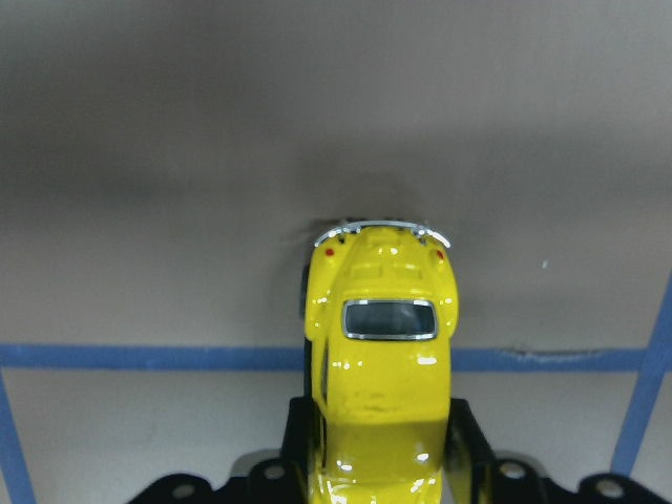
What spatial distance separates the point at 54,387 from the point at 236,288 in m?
0.083

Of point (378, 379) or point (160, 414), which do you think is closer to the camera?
point (378, 379)

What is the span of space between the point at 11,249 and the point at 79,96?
0.192ft

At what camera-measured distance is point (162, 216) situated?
159mm

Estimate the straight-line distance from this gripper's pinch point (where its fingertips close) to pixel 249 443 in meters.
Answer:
0.064

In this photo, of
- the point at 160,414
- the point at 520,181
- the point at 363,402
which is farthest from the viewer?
the point at 160,414

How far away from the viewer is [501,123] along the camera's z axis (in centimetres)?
15.1

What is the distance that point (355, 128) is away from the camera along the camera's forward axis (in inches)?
5.92

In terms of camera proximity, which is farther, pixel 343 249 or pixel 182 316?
pixel 182 316

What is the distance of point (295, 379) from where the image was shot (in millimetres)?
186

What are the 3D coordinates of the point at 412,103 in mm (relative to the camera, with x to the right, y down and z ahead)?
(22, -46, 148)

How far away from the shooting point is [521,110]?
0.492 feet

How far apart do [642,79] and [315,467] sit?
0.152 m

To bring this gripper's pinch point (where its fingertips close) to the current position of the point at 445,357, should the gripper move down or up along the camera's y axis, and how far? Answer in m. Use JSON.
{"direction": "up", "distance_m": 0.028}

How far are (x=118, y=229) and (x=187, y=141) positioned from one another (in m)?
0.039

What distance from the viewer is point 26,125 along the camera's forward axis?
147mm

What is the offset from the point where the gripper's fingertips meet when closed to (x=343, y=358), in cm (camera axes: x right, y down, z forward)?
(-1.1, -2.8, -2.5)

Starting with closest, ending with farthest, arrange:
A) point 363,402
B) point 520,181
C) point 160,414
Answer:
1. point 363,402
2. point 520,181
3. point 160,414

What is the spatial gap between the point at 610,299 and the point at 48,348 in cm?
20.5

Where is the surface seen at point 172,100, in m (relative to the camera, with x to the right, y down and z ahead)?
(-0.050, -0.046, 0.146)

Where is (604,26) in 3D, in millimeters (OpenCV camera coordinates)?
(77, -66, 141)

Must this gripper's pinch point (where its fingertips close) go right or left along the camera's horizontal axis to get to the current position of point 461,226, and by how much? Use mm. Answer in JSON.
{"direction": "right", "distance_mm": 29}

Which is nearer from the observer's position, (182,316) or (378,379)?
(378,379)

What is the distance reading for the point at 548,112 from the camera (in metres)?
0.150

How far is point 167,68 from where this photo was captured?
0.466 feet

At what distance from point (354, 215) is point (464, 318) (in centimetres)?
5.7

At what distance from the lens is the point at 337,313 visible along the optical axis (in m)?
0.137
